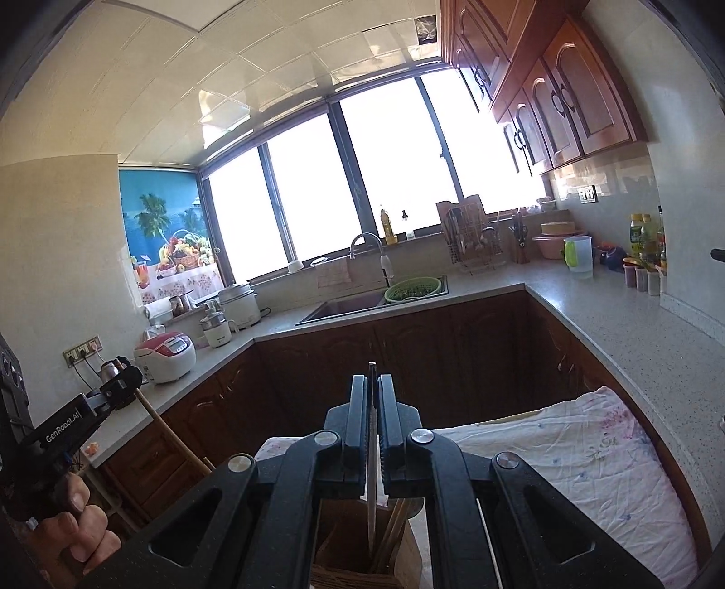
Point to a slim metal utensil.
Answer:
(372, 490)

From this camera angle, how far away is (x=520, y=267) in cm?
130.3

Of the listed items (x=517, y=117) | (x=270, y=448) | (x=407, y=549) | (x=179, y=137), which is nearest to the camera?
(x=407, y=549)

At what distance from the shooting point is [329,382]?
1469mm

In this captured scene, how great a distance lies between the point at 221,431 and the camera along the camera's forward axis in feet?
3.689

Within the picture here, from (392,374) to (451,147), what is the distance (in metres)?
1.517

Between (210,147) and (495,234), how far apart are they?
2329mm

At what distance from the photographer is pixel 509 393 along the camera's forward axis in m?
1.244

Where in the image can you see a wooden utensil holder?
(331,562)

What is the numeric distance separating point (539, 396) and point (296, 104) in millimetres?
2450

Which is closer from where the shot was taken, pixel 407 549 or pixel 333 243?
pixel 407 549

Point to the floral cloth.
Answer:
[589, 453]

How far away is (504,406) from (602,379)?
902mm

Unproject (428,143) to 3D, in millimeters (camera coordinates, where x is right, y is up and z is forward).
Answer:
(415, 1152, 1641)

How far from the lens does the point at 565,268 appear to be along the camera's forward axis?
1.066 m

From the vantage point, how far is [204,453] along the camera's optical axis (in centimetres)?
98.2

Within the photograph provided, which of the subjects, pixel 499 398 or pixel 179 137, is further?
pixel 179 137

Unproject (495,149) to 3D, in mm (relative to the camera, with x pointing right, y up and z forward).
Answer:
(865, 1102, 1528)

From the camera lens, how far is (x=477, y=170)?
161.4 centimetres

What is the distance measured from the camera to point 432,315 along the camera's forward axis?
4.023 feet
